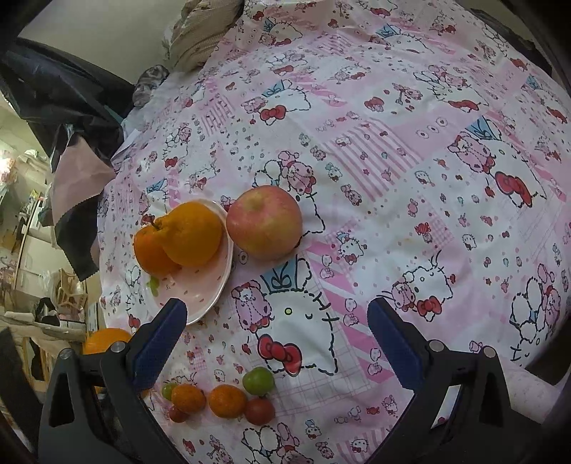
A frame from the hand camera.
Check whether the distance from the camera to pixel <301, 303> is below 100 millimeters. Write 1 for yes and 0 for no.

0

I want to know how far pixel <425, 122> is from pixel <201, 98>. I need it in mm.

535

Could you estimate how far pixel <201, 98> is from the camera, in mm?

484

